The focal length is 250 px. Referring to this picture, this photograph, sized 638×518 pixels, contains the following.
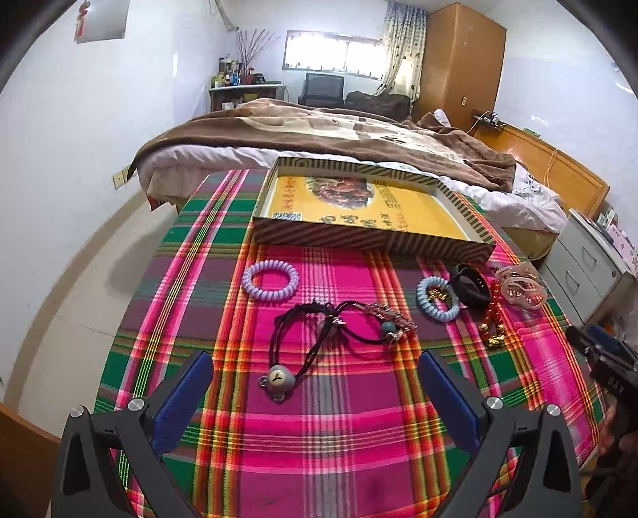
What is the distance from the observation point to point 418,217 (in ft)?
1.21

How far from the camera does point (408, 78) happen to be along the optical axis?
83.38 inches

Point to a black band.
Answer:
(472, 290)

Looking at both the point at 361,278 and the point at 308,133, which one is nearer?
the point at 361,278

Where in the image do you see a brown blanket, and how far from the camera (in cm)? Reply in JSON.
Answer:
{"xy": [340, 131], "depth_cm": 104.2}

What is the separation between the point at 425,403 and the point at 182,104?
237.7 cm

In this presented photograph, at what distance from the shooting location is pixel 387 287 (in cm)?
24.6

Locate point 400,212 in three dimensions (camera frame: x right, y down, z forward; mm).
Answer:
(128, -75, 369)

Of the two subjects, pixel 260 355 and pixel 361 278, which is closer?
pixel 260 355

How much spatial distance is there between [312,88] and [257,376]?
9.577 feet

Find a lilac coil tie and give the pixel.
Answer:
(270, 280)

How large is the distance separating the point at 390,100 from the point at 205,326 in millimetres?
2798

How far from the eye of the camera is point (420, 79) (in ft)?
6.77

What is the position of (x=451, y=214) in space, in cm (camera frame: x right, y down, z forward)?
(24.3, -8.6, 40.2)

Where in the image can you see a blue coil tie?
(438, 304)

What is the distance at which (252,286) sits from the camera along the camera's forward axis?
0.716 feet

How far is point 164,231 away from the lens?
111.0 cm

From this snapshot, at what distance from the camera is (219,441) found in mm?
118

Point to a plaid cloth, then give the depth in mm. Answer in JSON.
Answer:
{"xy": [340, 431], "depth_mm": 134}

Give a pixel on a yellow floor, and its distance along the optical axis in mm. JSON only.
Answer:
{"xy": [359, 207], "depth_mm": 361}

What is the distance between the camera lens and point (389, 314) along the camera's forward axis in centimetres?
20.7

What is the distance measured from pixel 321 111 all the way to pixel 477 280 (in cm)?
188.3

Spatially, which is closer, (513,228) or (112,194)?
(513,228)
